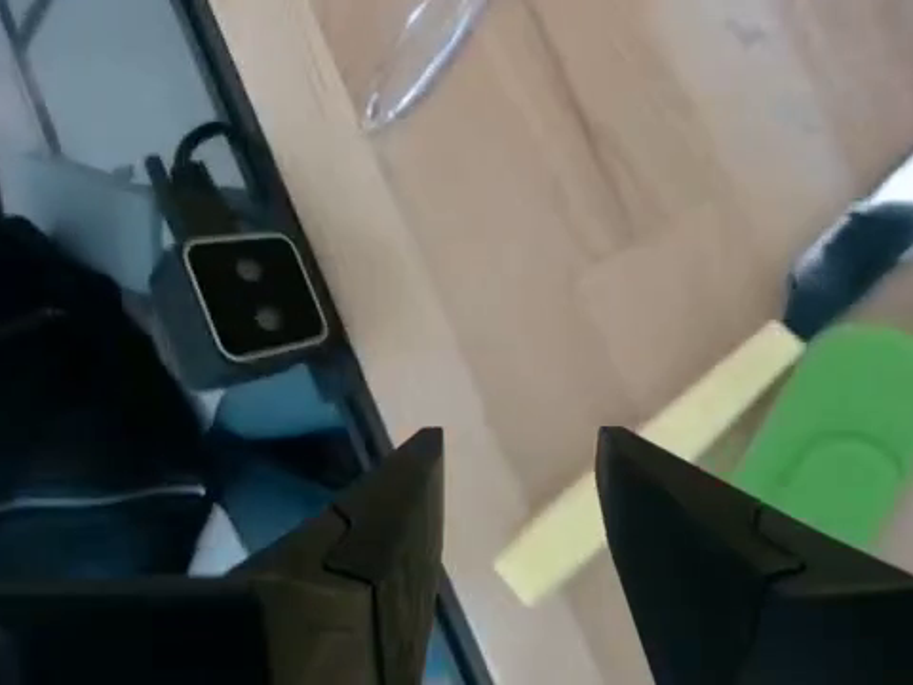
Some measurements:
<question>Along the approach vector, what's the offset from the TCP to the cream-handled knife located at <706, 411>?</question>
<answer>4.4 cm in the pointing direction.</answer>
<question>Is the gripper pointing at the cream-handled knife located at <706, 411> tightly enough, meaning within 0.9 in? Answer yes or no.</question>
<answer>no</answer>
